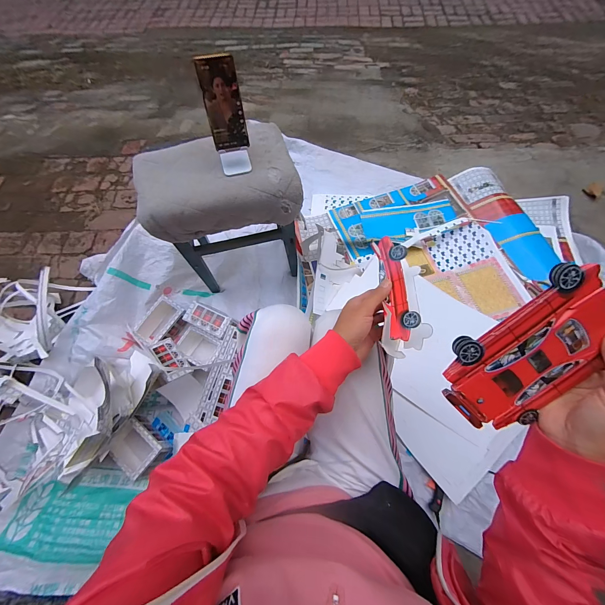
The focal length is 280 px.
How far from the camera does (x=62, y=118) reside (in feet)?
4.528

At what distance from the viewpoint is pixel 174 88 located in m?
1.597

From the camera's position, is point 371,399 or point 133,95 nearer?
point 371,399

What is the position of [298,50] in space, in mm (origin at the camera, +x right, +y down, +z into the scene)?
(-25, -1692, 1883)

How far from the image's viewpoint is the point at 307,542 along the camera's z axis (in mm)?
320

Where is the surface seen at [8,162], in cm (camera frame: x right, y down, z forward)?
(-131.1, -62.5, 125.4)

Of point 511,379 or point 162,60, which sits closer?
point 511,379

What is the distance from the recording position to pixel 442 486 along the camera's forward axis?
2.387ft

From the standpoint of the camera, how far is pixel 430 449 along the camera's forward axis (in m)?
0.821

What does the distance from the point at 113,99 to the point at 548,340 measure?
83.15 inches

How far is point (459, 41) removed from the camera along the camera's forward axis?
1.880m

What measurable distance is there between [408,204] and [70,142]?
154.2 cm

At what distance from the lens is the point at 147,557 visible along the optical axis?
0.215 m

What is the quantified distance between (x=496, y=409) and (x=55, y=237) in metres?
1.508

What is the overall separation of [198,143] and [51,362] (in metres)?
0.832

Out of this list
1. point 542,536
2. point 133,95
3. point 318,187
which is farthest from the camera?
point 133,95

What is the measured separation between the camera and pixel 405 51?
1901mm

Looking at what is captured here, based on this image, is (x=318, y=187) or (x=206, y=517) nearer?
(x=206, y=517)

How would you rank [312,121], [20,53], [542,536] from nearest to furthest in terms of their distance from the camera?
[542,536] < [312,121] < [20,53]

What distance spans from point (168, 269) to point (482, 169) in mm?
1230

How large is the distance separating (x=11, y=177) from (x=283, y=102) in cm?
130.5

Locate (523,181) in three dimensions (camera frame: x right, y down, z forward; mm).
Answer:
(904, -497, 1151)

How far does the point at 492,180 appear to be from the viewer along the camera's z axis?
1.047 meters
